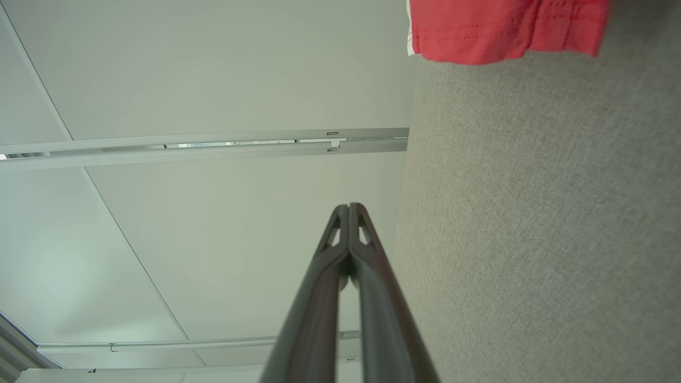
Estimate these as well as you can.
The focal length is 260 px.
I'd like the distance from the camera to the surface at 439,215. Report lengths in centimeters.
About 31.8 centimeters.
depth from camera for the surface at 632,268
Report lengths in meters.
About 0.111 meters from the camera.
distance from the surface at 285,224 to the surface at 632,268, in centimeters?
My estimate is 66.1 centimeters.
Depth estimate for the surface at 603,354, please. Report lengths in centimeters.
It's about 12.6 centimeters away.
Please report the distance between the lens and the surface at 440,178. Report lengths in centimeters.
About 31.1 centimeters from the camera.
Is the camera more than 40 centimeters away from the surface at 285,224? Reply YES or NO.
YES
